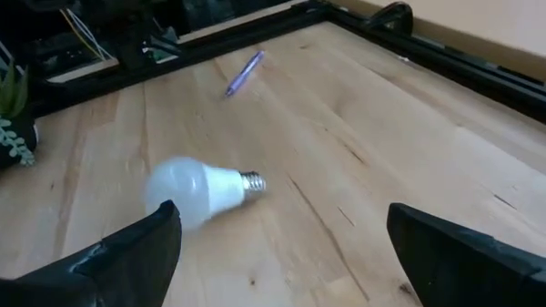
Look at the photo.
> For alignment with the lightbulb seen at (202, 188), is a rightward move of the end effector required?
nope
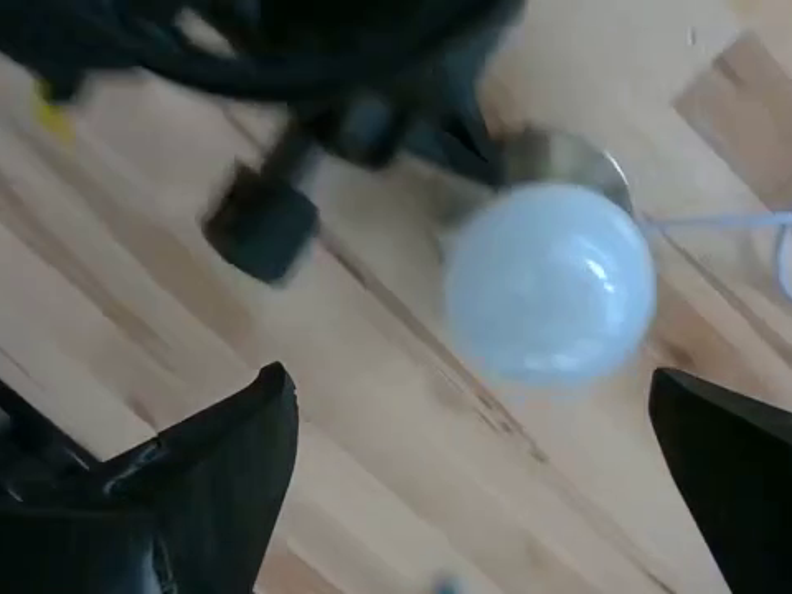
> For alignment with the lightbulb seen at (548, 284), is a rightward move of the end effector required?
yep
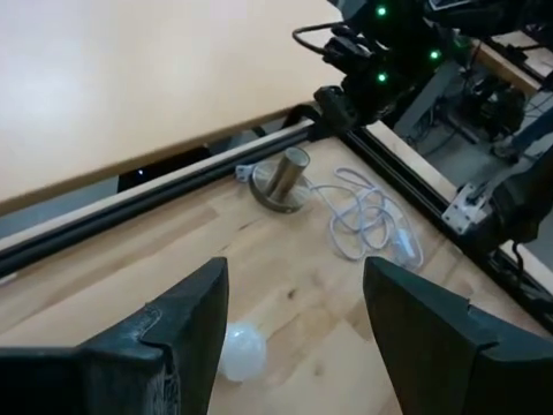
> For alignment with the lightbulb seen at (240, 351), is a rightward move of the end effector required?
nope
